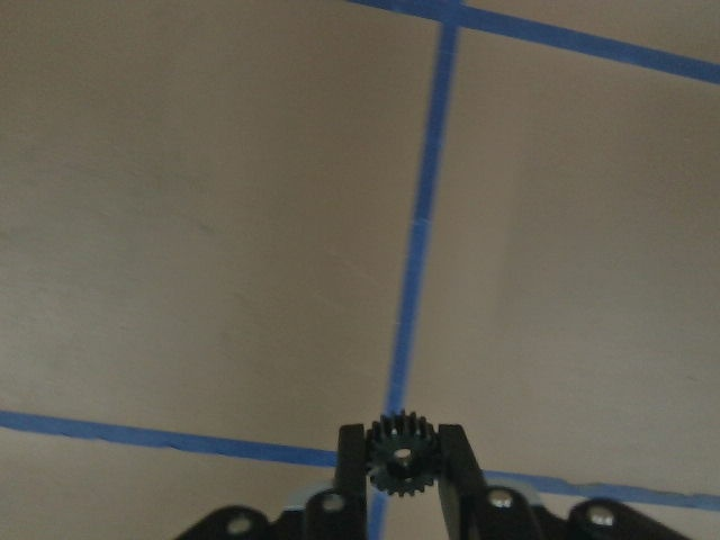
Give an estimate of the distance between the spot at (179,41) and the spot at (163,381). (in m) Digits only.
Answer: 0.170
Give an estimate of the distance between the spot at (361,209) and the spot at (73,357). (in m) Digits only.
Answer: 0.166
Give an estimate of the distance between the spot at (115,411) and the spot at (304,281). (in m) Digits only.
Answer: 0.121
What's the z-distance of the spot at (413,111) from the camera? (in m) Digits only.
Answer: 0.263
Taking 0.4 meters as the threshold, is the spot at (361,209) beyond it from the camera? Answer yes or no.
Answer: no
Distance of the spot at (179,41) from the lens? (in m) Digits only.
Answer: 0.248
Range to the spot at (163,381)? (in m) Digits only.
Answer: 0.274
